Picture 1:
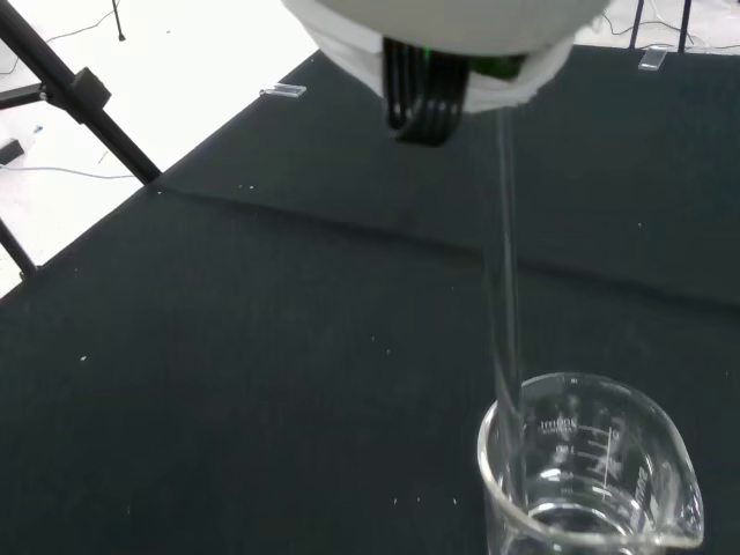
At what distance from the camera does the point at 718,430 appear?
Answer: 34.9 centimeters
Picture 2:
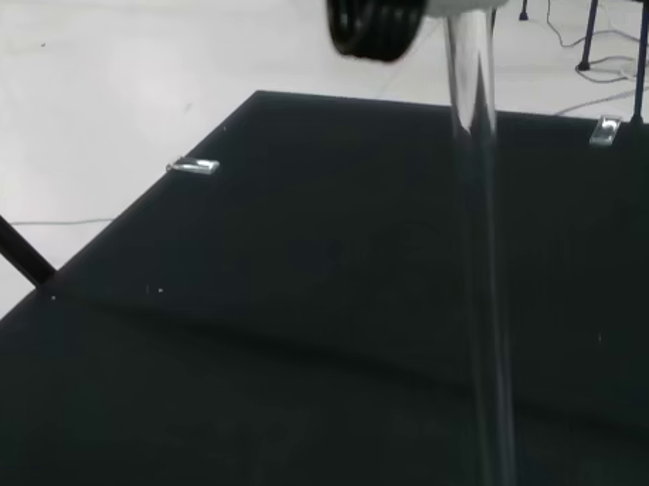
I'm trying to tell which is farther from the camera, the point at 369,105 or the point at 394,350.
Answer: the point at 369,105
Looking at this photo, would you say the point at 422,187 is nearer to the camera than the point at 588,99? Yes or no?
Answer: yes
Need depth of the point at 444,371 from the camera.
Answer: 52.0 centimeters
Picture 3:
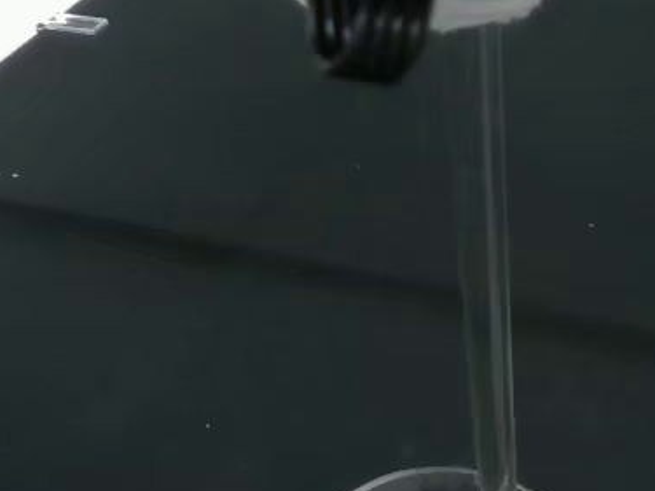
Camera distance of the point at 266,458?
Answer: 39.5 centimeters
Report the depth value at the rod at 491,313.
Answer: 43.6 centimeters
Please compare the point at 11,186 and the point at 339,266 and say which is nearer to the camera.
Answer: the point at 339,266
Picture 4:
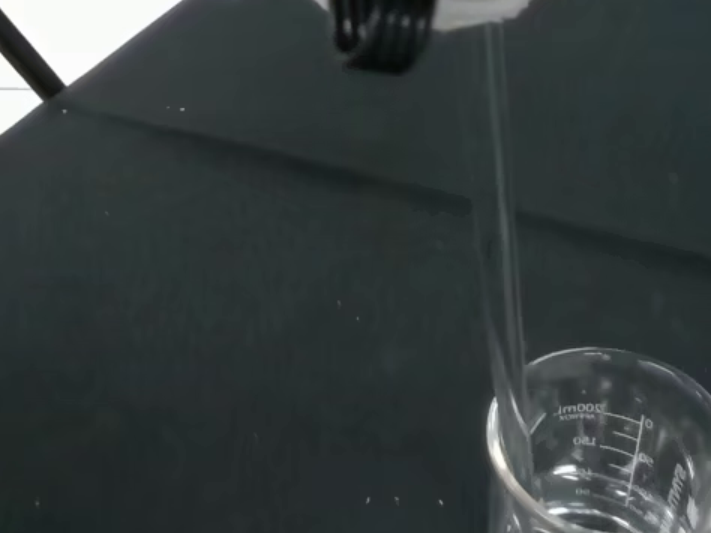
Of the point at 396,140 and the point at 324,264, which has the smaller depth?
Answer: the point at 324,264
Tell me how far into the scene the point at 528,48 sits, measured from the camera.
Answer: 61.3 centimeters
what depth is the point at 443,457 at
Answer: 37.7 centimeters
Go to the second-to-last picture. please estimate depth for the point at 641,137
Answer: 53.4 centimeters
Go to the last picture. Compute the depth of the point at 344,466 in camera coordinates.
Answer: 37.6 centimeters
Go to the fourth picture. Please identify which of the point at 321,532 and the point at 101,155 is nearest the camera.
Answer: the point at 321,532
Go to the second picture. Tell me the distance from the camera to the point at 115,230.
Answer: 68.9 centimeters
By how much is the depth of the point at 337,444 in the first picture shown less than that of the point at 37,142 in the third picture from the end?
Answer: 206.9 centimeters
